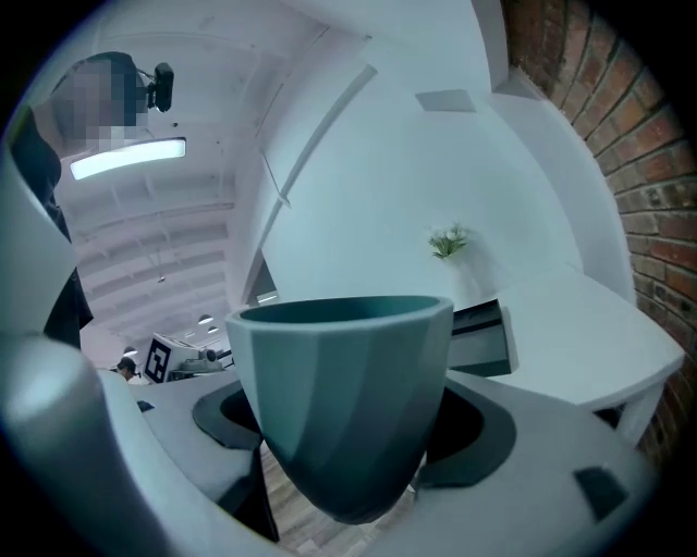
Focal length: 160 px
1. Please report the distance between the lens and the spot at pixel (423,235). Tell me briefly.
Close to 73.0 centimeters.
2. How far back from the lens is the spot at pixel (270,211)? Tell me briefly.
About 154.5 centimeters from the camera.
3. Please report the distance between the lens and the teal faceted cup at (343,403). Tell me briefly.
Looks like 5.1 centimeters.
